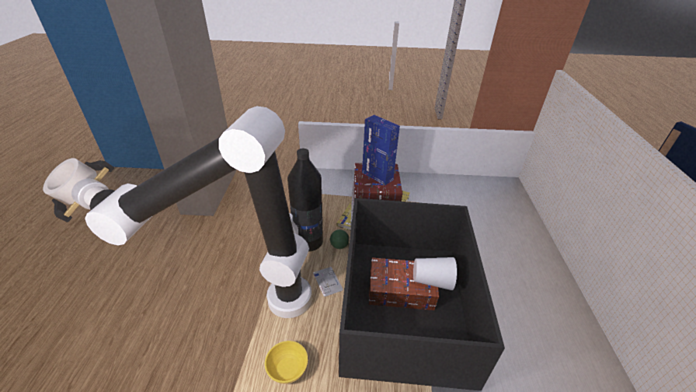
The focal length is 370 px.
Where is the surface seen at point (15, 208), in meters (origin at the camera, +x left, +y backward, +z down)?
(1.996, -2.194, 0.077)

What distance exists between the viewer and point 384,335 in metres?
0.671

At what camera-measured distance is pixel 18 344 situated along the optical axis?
1529mm

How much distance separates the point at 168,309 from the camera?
5.510ft

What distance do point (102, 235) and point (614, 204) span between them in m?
1.115

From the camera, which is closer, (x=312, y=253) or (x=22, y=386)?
(x=312, y=253)

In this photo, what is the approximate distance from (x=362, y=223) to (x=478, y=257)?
331 millimetres

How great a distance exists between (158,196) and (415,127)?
2.879 ft

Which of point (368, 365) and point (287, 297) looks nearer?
point (368, 365)

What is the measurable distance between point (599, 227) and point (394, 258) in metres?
0.520

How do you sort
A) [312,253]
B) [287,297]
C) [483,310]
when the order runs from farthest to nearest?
[312,253] > [287,297] > [483,310]

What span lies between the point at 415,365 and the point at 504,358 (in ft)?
0.789

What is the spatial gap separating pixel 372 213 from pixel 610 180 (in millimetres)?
584

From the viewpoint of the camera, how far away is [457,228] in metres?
1.010

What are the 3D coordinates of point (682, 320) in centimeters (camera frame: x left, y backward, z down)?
(-61.5, -67.1, 22.8)

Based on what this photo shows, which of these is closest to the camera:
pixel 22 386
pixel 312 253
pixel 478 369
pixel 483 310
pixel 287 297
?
pixel 478 369

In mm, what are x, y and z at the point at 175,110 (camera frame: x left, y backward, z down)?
(833, -1760, -410)

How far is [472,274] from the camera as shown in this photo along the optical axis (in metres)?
0.851

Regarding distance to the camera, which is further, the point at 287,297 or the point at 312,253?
the point at 312,253

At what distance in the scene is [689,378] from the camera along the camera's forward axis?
652 mm

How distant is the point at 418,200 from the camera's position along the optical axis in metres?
1.256

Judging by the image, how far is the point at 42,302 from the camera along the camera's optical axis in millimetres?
1690

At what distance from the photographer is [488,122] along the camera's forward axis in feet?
7.756
